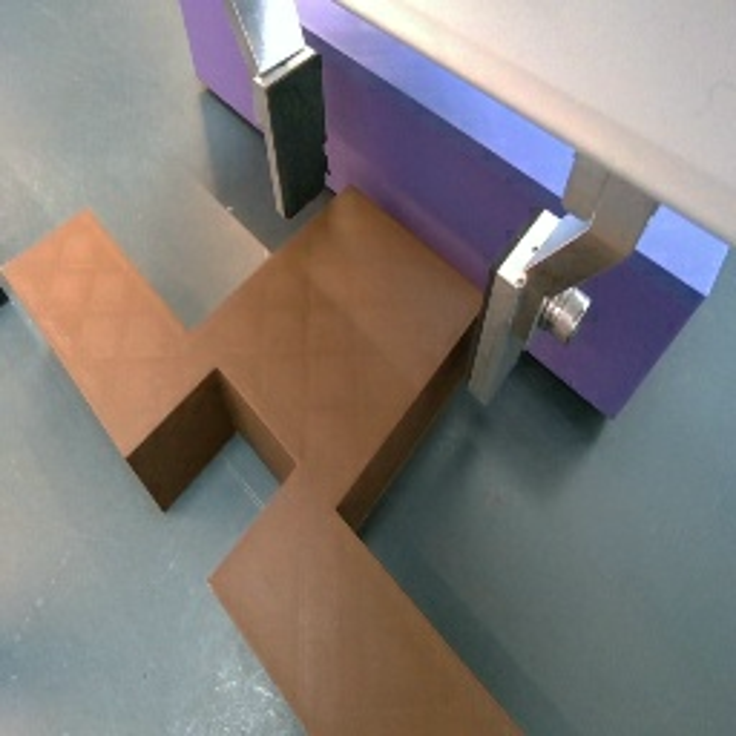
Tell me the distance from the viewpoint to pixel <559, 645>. I'd estimate 12.7 centimeters.
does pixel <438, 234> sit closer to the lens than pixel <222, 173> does Yes
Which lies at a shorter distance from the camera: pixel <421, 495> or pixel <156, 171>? Pixel <421, 495> is closer to the camera.
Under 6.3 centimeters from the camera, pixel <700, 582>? No
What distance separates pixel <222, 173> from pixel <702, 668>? I'd say 22.3 centimeters.
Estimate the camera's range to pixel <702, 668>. It's 12.5 centimeters away.
